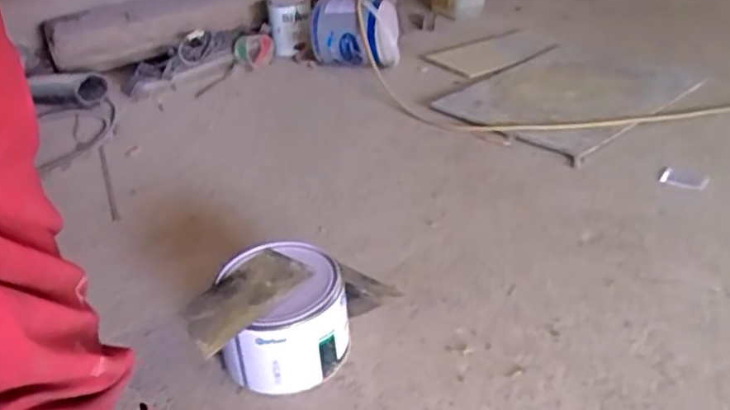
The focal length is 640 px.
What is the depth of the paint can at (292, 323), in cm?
65.5
